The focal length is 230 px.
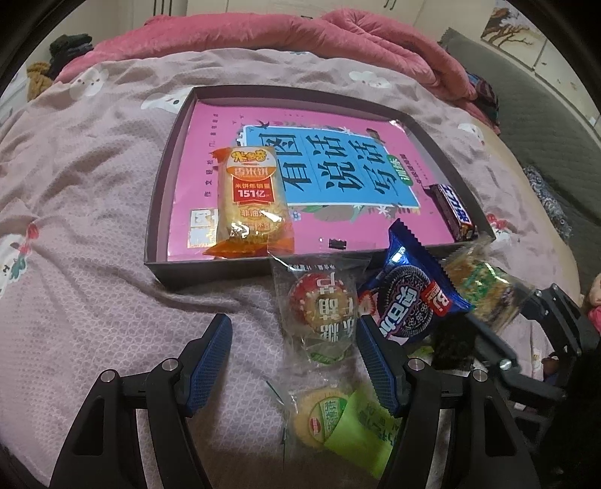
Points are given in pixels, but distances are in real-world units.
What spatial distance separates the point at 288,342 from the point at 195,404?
0.214ft

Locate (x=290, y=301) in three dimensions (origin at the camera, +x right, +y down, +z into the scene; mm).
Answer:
(-3, 21, 110)

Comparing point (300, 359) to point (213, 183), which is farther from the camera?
point (213, 183)

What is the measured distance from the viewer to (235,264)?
0.365 feet

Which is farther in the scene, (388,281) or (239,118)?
(239,118)

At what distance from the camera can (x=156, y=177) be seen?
0.402 feet

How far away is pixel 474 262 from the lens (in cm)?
12.3

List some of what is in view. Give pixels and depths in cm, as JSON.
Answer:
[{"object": "red round cake", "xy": [321, 305], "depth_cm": 10.5}, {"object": "orange rice cracker packet", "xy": [252, 199], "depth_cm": 13.7}, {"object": "blue Oreo packet", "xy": [409, 297], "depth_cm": 11.5}, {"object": "dark tray", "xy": [158, 226], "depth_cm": 11.9}, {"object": "light green packet", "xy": [357, 425], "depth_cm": 8.7}]

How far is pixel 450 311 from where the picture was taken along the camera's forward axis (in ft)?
0.350

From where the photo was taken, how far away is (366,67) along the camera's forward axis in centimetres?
36.8

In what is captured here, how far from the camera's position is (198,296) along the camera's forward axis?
0.116m

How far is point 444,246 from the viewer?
15.1 centimetres

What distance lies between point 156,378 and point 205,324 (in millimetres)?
52

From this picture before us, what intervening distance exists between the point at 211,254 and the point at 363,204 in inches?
5.10

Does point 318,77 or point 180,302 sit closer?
point 180,302

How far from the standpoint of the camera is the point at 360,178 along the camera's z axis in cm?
20.4

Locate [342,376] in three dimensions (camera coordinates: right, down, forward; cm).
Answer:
(2.6, 6.6, 11.5)

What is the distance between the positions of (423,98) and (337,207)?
0.510 meters
